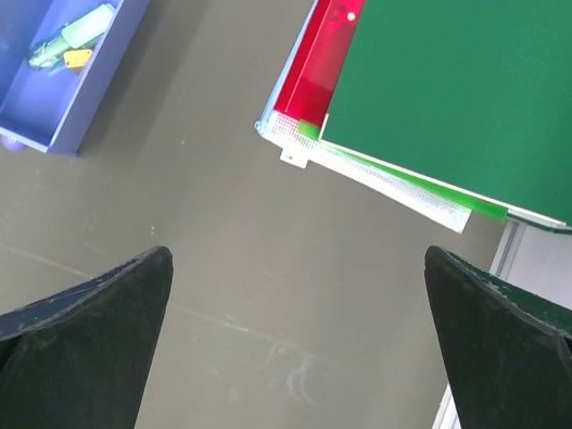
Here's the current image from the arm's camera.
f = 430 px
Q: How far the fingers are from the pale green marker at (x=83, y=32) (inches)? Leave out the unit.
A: 12.7
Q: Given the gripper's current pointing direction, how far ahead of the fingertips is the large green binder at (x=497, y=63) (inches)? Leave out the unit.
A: 11.0
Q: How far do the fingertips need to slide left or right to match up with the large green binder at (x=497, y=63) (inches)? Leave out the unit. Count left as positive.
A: -7.4
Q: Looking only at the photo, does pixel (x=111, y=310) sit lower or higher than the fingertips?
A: lower
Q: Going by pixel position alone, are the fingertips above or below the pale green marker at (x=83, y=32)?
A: below
